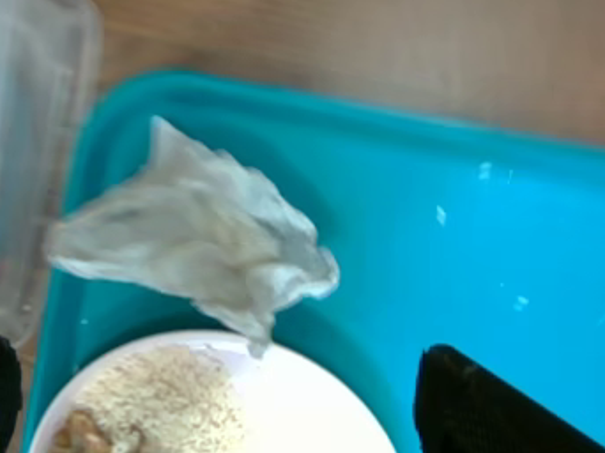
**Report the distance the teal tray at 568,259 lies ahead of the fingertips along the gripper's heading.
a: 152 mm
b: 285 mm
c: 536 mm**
a

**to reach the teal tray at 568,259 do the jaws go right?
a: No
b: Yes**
b

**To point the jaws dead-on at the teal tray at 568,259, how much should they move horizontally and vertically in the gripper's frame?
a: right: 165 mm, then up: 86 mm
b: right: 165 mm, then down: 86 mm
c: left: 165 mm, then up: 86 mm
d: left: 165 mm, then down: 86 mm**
b

